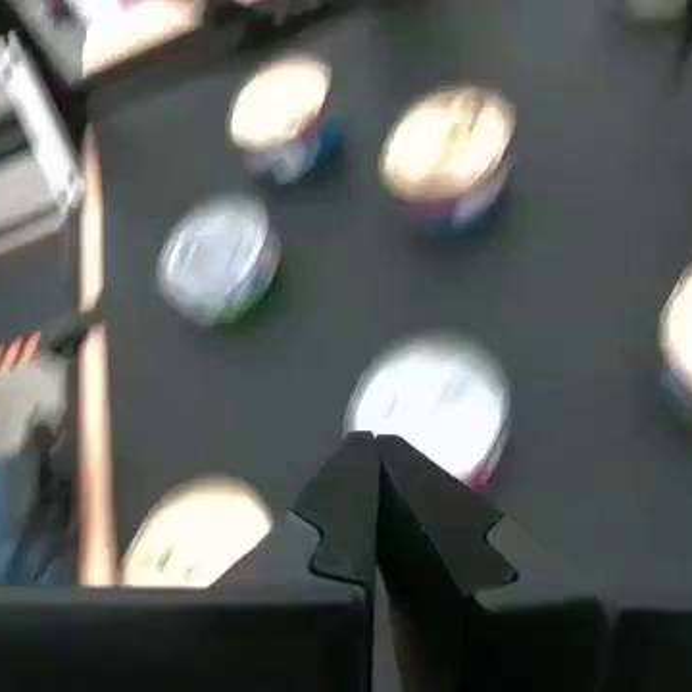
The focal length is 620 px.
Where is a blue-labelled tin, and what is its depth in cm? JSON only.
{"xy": [281, 125], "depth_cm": 49.1}
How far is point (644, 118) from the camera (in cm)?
43.7
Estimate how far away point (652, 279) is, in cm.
37.6
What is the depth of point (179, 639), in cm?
3.5
